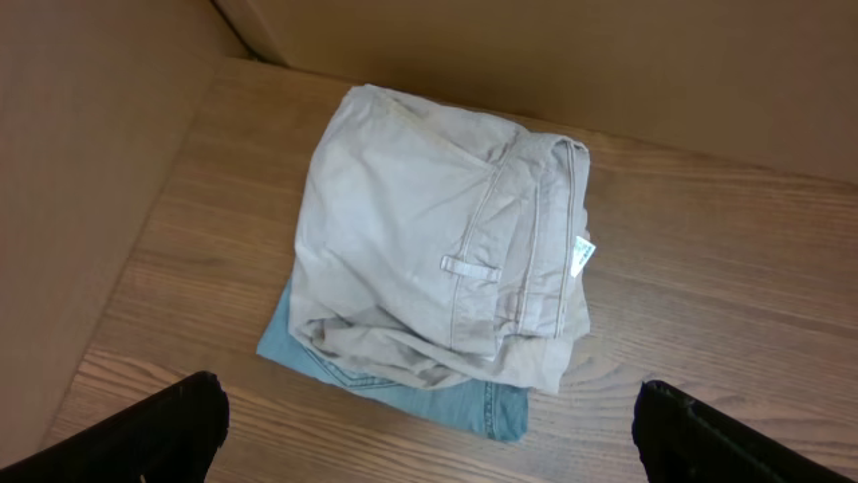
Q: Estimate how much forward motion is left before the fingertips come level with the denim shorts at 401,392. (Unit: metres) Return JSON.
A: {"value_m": 0.227}
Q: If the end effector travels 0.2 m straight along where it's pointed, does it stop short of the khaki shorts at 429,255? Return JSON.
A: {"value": true}
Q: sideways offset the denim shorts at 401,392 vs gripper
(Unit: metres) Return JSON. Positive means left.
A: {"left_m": 0.027}
